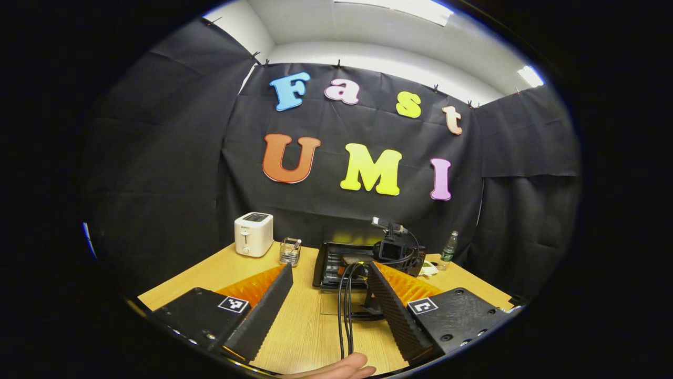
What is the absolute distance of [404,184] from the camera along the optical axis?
0.909 metres

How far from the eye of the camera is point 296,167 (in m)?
0.867

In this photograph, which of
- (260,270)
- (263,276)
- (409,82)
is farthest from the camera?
(409,82)

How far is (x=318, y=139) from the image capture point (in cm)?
88.3

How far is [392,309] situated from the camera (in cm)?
7.5

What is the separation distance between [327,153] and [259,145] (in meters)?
0.386

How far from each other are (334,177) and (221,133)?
691 millimetres

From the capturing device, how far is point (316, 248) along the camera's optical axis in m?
0.770

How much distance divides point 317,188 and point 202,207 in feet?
2.084

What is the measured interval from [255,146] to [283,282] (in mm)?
891

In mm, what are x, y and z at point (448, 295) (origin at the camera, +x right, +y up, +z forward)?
(64, -66, 61)

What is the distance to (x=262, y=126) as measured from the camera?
82.4 cm

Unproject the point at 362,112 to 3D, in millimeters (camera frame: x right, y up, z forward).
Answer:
(162, 550, 897)

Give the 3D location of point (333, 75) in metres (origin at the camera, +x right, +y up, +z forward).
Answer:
(-0.013, 0.900, 0.861)

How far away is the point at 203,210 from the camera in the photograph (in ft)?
2.184

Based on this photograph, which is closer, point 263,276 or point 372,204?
point 263,276

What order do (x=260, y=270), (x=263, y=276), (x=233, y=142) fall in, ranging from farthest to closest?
1. (x=233, y=142)
2. (x=260, y=270)
3. (x=263, y=276)

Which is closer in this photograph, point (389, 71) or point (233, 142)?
point (233, 142)

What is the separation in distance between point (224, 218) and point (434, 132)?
1.424m

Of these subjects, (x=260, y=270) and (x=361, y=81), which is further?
(x=361, y=81)

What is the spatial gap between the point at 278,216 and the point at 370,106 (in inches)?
35.68

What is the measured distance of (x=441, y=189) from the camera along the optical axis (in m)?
0.884

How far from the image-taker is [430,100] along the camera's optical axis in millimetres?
901
